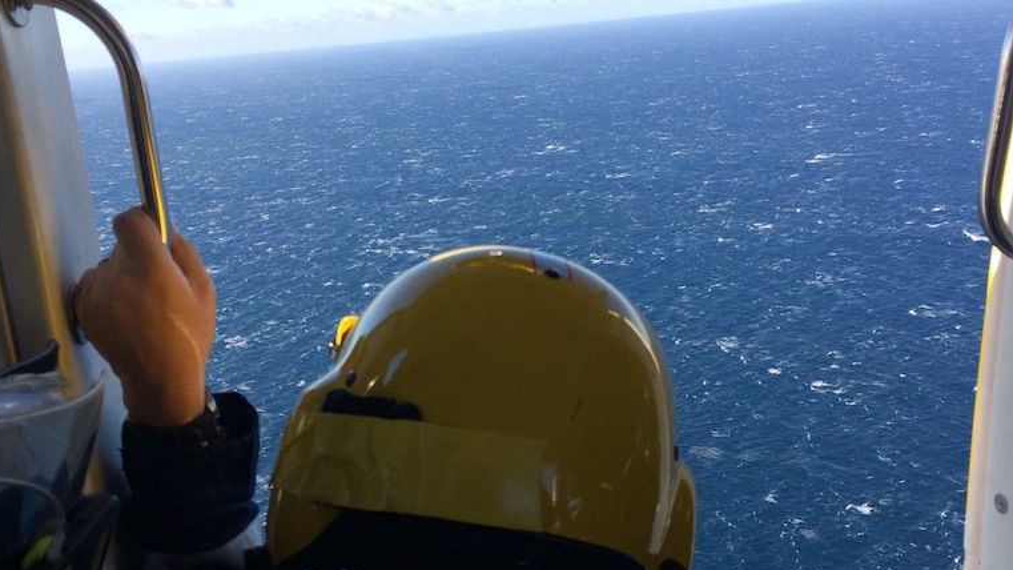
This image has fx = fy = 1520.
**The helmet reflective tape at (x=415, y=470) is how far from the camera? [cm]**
Approximately 96.4 centimetres

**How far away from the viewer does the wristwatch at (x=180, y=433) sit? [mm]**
Approximately 1131 millimetres

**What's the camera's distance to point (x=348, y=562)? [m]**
Approximately 0.978 metres

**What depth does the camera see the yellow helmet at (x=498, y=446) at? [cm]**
Approximately 97.1 centimetres

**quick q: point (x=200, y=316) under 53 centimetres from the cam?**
Nope

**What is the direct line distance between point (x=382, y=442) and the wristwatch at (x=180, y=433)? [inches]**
Approximately 8.8 inches

